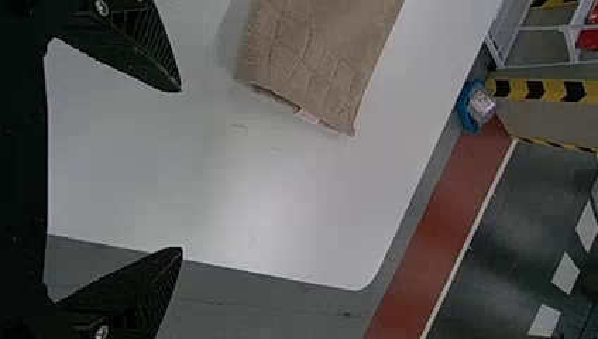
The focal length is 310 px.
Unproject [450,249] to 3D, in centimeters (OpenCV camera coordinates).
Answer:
(118.2, 65.1, 244.9)

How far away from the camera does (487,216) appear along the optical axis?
2.720 m

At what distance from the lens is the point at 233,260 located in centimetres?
32.6

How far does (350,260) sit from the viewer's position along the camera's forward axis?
17.38 inches

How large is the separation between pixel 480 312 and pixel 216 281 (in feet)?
10.424

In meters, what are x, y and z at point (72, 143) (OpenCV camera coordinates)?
(-0.168, -0.018, 0.221)

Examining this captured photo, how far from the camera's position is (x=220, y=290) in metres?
1.322

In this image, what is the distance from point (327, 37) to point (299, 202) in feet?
0.593

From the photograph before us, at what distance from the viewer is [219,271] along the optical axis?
129.6 centimetres

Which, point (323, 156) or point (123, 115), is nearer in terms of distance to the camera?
point (123, 115)

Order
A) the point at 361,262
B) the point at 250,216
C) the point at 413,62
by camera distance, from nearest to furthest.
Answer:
the point at 250,216, the point at 413,62, the point at 361,262

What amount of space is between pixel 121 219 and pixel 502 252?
150.32 inches

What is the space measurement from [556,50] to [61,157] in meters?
2.475

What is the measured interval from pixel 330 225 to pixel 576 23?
1.945 meters

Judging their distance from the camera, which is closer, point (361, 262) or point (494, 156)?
point (361, 262)

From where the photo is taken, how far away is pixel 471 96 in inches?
75.04

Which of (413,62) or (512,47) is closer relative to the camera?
(413,62)

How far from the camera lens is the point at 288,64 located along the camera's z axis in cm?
27.7

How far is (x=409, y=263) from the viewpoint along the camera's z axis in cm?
212.9

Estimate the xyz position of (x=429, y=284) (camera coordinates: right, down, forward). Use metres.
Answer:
(0.990, 0.914, 2.396)

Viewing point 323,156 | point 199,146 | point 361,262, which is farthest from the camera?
point 361,262

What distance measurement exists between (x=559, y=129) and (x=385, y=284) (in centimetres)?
161.0

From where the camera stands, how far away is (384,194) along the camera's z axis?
450 millimetres
